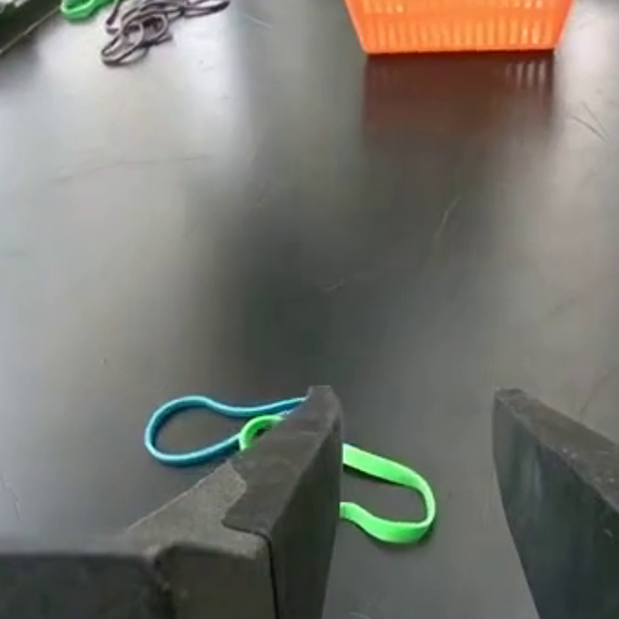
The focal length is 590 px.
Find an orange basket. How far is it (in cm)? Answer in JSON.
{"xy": [419, 13], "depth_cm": 35.7}
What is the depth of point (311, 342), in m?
0.238
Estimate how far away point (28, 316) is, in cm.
26.8
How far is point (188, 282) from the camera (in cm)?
26.9
